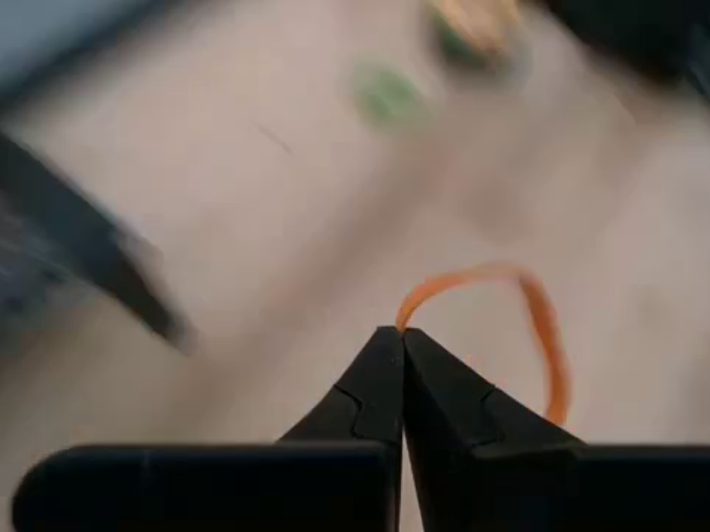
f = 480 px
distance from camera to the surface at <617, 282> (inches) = 14.3
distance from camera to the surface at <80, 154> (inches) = 14.3
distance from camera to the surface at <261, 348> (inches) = 12.4
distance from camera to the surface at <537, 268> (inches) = 14.3
